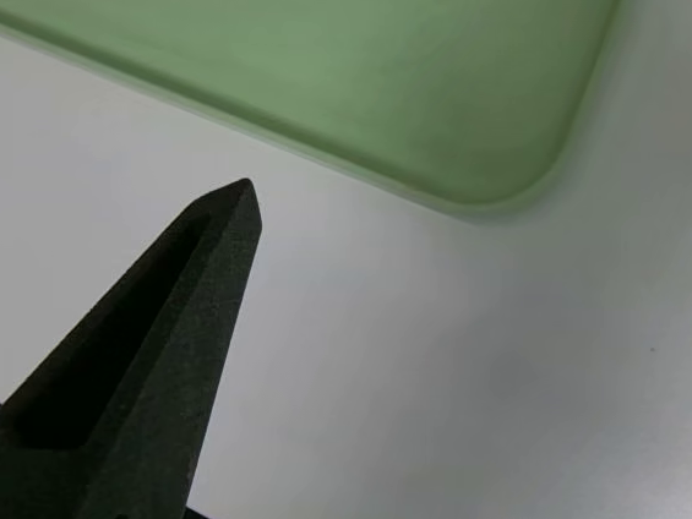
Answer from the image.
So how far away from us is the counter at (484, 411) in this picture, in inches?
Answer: 10.7 inches.
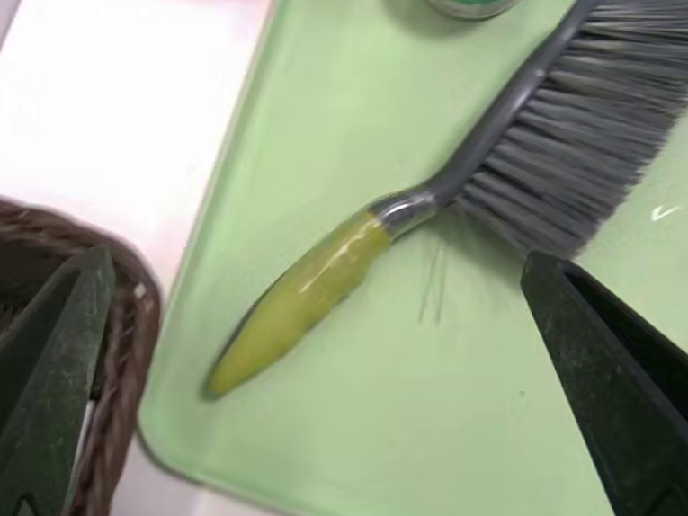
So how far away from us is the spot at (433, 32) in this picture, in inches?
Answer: 13.1 inches.
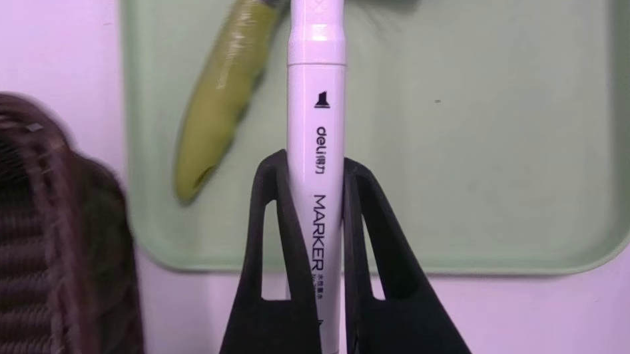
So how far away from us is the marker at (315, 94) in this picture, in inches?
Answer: 4.7 inches.
